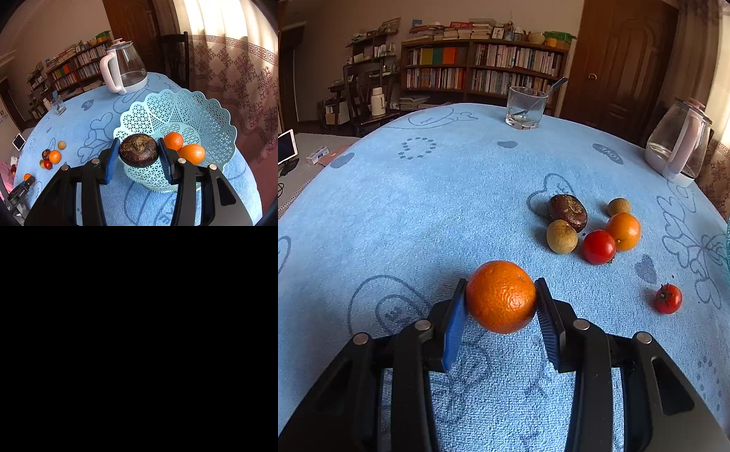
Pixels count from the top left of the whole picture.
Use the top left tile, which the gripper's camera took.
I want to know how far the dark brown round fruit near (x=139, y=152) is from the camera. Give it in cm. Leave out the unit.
10.1
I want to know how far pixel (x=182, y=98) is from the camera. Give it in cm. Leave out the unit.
23.3
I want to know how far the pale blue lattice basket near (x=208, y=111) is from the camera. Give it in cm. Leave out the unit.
19.1
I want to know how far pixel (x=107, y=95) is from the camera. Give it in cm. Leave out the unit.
42.9
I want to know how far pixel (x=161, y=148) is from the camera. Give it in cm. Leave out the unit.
9.8
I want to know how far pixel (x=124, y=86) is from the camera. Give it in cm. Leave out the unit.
37.1
